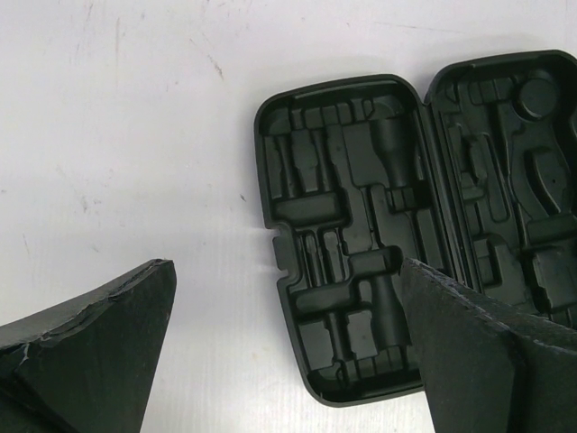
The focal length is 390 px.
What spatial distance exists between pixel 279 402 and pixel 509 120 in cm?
31.9

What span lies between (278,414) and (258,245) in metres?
0.144

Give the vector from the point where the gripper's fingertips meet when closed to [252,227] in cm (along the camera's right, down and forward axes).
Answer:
(-2.9, -1.2, 19.4)

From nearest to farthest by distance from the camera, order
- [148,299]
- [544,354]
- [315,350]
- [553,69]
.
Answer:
1. [544,354]
2. [148,299]
3. [315,350]
4. [553,69]

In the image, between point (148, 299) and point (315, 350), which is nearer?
point (148, 299)

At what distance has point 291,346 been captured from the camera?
1.098ft

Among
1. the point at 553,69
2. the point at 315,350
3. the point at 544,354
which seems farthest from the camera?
the point at 553,69

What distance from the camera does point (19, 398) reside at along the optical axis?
6.4cm

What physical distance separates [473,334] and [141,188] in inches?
12.26

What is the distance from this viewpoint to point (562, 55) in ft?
1.112

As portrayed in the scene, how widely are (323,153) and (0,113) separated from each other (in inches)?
11.34

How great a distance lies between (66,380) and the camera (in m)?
0.077

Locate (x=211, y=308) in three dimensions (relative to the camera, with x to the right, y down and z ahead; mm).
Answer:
(-68, 81, 335)

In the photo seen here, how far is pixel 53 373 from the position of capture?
0.073 meters

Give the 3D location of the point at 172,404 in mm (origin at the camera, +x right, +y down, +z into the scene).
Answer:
(-99, 160, 325)

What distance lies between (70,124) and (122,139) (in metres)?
0.048

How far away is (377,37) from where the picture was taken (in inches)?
14.49

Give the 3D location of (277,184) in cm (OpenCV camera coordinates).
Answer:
(-1.1, -2.5, 32.1)

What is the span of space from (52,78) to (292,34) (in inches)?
8.68

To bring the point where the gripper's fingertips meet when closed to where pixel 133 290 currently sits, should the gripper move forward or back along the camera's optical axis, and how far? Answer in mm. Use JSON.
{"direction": "back", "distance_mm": 39}

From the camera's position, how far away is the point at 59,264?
33.3 cm

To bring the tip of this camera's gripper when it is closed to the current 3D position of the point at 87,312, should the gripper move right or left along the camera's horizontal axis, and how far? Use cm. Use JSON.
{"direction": "left", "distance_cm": 4.3}

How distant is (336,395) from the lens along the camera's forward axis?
30.8 centimetres

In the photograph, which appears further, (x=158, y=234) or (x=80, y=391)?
(x=158, y=234)

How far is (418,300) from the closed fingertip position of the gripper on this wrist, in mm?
51

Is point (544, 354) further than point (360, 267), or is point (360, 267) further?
point (360, 267)

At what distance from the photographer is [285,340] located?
1.099ft
